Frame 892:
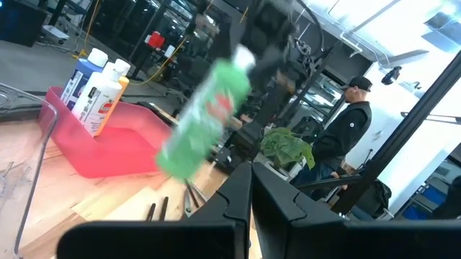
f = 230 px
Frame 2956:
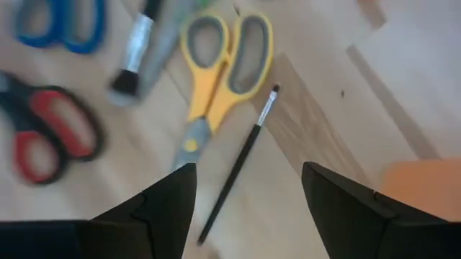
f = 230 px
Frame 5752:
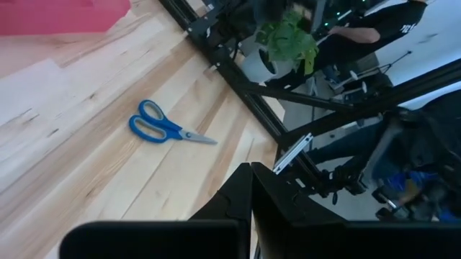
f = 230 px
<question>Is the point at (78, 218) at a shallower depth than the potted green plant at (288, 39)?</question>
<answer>Yes.</answer>
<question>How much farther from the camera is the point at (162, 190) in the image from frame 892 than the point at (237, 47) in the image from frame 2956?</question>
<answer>28 centimeters.</answer>
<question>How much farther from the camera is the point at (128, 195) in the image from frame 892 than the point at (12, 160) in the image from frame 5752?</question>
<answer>13 centimeters.</answer>
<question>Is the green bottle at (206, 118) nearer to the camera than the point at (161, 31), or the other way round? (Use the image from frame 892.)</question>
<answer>The green bottle at (206, 118).</answer>
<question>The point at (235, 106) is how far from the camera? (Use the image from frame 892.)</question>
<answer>27 centimeters.</answer>
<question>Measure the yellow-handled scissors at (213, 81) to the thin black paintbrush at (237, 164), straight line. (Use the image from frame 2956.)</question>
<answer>7 centimeters.</answer>
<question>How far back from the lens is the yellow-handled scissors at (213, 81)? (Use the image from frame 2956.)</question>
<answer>18 centimeters.</answer>
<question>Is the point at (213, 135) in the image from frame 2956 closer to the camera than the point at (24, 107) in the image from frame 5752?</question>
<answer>Yes.</answer>
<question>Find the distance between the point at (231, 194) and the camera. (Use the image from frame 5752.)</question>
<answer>7 centimeters.</answer>
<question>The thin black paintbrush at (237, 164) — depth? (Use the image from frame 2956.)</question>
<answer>19 centimeters.</answer>
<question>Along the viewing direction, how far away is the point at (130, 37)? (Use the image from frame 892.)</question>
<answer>417 centimeters.</answer>
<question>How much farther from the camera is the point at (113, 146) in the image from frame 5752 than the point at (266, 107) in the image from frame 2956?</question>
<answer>16 centimeters.</answer>
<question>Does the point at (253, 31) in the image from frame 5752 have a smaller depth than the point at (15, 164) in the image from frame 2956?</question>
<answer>No.</answer>
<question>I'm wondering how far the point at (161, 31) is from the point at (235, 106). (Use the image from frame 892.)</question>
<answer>439 centimeters.</answer>
